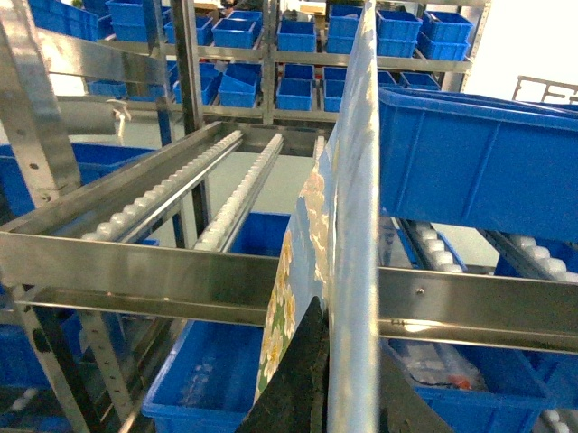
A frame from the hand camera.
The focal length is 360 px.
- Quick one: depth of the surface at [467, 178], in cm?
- Maybe 50.9 centimetres.
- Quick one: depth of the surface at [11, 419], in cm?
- Maybe 89.7 centimetres.
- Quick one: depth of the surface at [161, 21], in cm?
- Maybe 102.6 centimetres.
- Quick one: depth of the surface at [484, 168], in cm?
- Maybe 49.7 centimetres.
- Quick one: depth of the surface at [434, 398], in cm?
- Maybe 75.9 centimetres.
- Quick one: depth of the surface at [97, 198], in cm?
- Maybe 60.9 centimetres.
